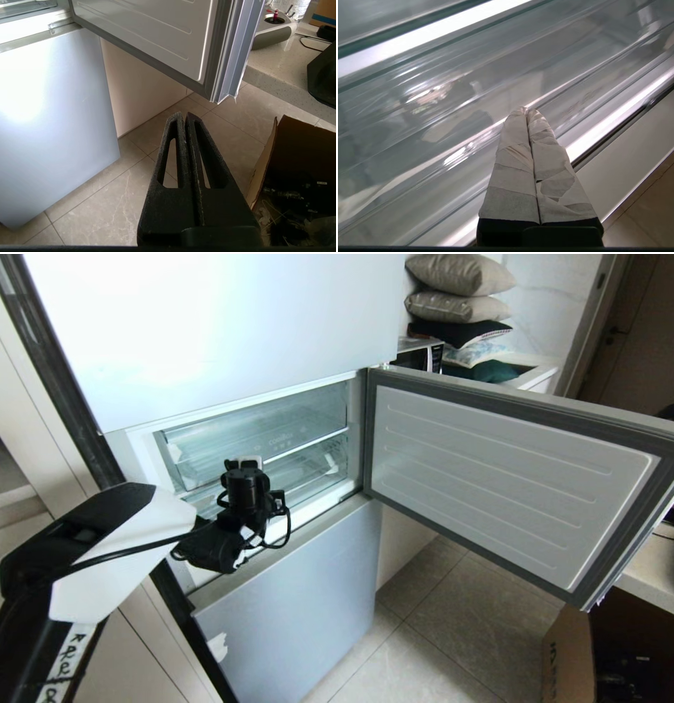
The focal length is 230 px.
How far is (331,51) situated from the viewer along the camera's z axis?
1.678 ft

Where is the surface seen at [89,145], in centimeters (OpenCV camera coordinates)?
(-37.6, 9.4, 108.3)

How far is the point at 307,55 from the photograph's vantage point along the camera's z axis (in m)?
0.551

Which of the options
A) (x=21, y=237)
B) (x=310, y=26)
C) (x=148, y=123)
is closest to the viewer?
(x=310, y=26)

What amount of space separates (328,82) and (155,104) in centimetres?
104.0

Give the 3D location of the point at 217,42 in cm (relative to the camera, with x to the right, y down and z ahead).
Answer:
(8.8, -14.7, 39.9)

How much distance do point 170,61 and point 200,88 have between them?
3.57 inches

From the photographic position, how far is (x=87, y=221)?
1.092 meters

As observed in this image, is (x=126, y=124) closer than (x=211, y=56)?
No

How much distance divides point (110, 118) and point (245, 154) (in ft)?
2.784

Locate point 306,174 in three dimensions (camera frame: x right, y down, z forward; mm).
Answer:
(727, 256, 1192)

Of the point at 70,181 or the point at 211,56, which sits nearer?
the point at 211,56

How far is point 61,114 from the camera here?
88.0 cm

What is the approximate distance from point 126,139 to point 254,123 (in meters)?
0.888

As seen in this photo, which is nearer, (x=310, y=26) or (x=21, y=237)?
(x=310, y=26)

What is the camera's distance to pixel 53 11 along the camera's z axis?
737 millimetres

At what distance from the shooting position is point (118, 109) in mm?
1202

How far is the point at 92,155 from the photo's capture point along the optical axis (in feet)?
3.718

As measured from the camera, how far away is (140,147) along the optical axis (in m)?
1.414

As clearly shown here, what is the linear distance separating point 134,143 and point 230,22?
114.2cm

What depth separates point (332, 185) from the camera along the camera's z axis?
1169 millimetres

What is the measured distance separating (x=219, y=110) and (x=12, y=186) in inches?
52.06

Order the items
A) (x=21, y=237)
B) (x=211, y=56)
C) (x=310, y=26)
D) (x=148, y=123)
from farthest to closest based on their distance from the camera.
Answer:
(x=148, y=123)
(x=21, y=237)
(x=310, y=26)
(x=211, y=56)
